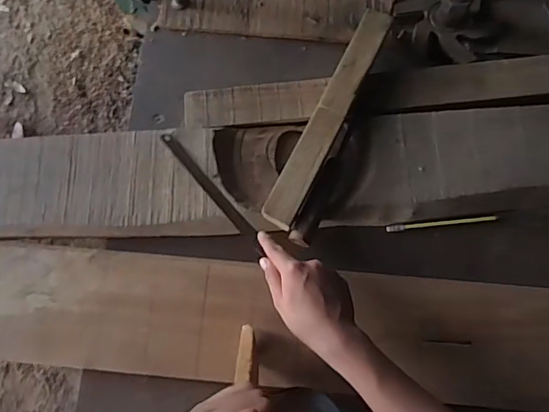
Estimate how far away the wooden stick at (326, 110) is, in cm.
59.6
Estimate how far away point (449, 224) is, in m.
0.592
